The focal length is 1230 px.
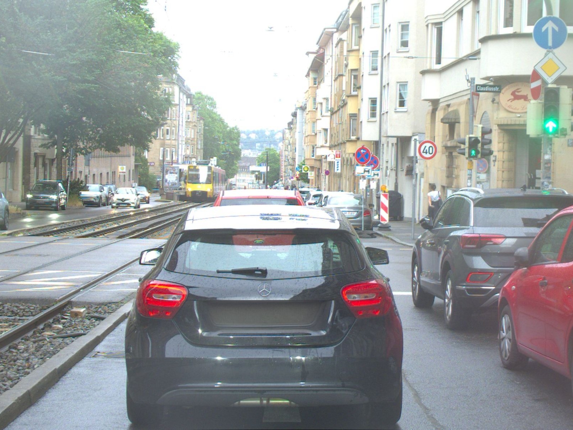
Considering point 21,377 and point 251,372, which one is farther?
point 21,377

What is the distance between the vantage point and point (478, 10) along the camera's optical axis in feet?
135

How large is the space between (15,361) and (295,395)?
4793mm

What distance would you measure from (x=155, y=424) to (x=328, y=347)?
3.69 ft

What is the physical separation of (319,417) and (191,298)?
1.04m

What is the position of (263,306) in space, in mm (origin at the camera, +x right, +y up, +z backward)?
(-137, -539, -7323)

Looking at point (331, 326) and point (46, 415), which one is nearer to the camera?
point (331, 326)

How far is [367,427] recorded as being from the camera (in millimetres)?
7580

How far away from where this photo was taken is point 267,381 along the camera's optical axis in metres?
7.30

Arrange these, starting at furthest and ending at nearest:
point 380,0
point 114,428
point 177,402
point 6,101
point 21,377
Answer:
point 380,0, point 6,101, point 21,377, point 114,428, point 177,402

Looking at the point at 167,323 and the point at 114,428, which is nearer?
the point at 167,323

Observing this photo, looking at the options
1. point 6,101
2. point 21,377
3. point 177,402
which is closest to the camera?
point 177,402

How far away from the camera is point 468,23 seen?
43.5m

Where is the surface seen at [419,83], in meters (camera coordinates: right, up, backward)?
(6.05, 5.95, -55.71)

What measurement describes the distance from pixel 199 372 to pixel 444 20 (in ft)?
135

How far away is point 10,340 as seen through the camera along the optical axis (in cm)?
1325

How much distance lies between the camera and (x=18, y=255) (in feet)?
83.1

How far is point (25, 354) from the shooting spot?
11.6 m

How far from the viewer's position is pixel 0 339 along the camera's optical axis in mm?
13159

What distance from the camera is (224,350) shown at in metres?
7.31

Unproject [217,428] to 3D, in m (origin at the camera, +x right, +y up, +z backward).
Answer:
(-0.41, -1.27, -7.34)

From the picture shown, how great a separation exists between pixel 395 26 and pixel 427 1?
13.3ft

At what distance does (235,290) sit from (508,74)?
27.4 m
